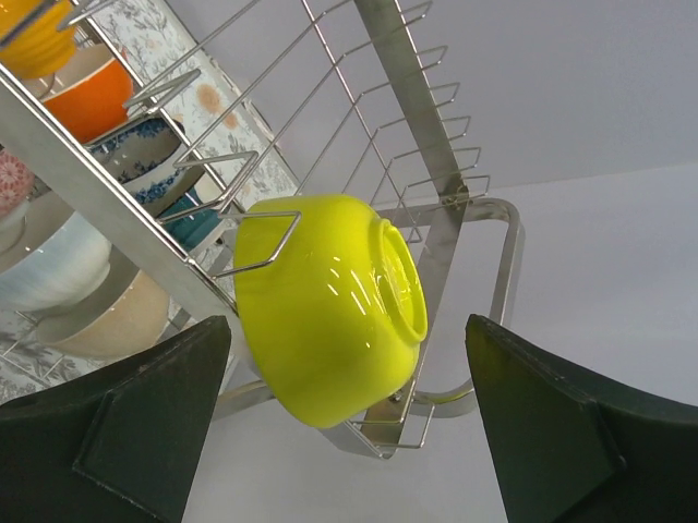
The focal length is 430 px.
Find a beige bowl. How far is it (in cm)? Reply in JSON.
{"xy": [120, 320], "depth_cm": 34.8}
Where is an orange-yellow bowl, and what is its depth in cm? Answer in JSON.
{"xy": [85, 95], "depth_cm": 33.7}
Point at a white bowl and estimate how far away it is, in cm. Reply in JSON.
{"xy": [57, 264], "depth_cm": 31.0}
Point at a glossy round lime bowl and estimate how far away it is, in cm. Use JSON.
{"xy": [333, 315], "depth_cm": 16.1}
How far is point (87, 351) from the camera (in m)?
0.35
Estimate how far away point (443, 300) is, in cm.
56.0
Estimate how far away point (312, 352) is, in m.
0.16
